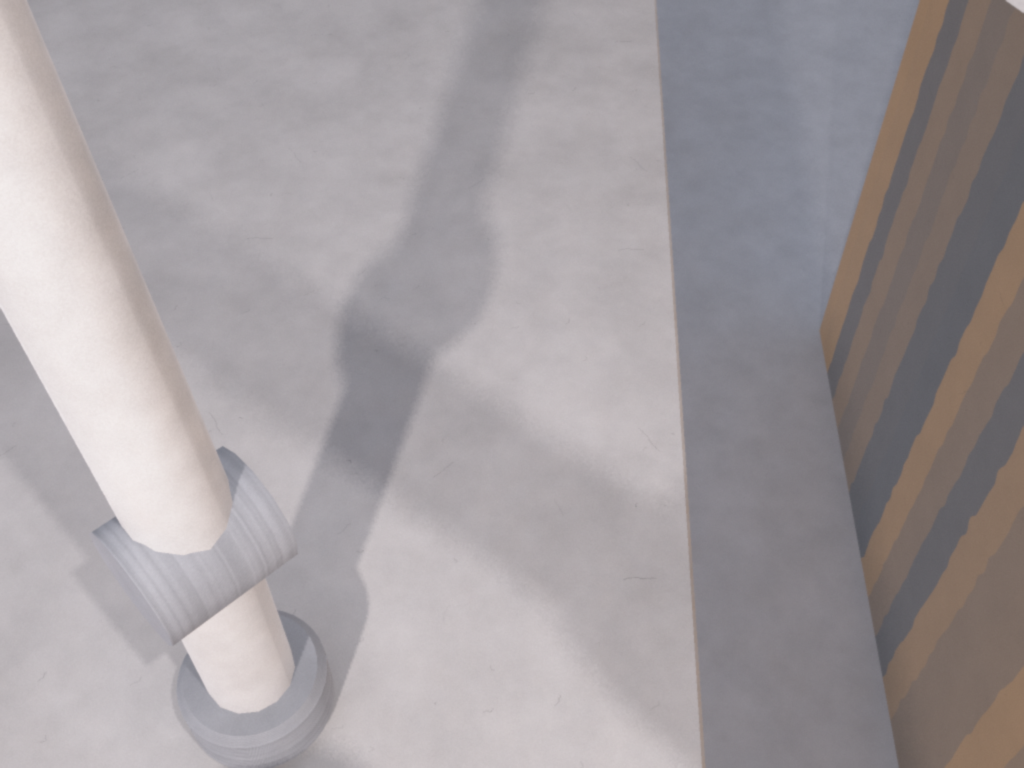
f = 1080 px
[request] Check the photo: how much farther is the surface at (101, 143) than the surface at (42, 146)?
[reply] roughly 54.9 cm
[request] Which of the surface at (702, 584) and the surface at (13, 185) is the camera farther from?
[reply] the surface at (702, 584)
[request] Give me the range from the camera to the surface at (138, 520).
[reply] roughly 38.2 cm
[request] How far from the camera would you say the surface at (205, 697) is?
[reply] roughly 50.2 cm
[request] What's the depth to the surface at (90, 323)?
[reply] roughly 32.1 cm
[request] Any idea how far the surface at (138, 520) is from the surface at (101, 143)?
[reply] roughly 54.2 cm
[request] Distance from the surface at (42, 146) to the surface at (205, 697)?
[reply] roughly 30.2 cm
